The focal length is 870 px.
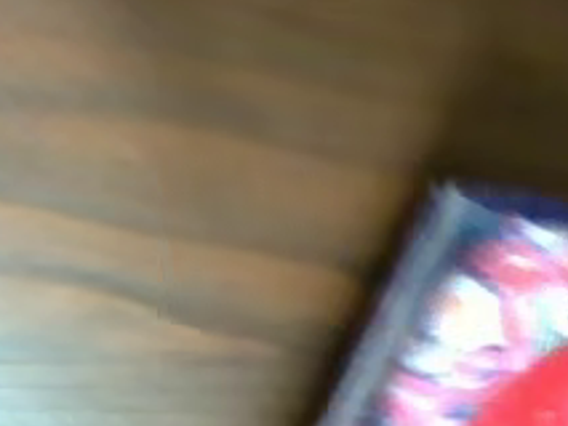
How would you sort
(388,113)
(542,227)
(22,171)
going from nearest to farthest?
(542,227), (22,171), (388,113)

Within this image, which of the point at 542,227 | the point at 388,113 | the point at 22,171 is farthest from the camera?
the point at 388,113

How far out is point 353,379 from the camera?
7.36 inches

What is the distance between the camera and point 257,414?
20.9 cm

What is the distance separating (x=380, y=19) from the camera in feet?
0.658

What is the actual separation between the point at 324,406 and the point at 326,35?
0.293 feet

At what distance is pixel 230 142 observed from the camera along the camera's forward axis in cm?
19.6

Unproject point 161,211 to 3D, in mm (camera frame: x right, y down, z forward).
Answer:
(-27, 0, 194)

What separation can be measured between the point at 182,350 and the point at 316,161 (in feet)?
0.176

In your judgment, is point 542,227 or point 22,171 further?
point 22,171

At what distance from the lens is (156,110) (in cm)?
19.0

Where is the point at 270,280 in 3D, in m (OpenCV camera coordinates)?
(-0.003, 0.016, 0.204)

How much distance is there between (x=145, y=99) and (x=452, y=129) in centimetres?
7.3

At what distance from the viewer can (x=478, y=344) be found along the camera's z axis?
16.2 centimetres

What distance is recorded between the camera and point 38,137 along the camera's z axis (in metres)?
0.184

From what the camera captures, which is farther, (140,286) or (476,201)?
(140,286)

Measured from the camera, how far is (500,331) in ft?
0.529

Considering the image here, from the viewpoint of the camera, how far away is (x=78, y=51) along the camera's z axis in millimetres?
184

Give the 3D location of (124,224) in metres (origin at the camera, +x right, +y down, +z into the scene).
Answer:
(-0.035, 0.003, 0.192)

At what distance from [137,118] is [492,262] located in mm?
81

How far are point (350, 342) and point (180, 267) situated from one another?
0.047 m

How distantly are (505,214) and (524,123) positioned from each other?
5.7 centimetres
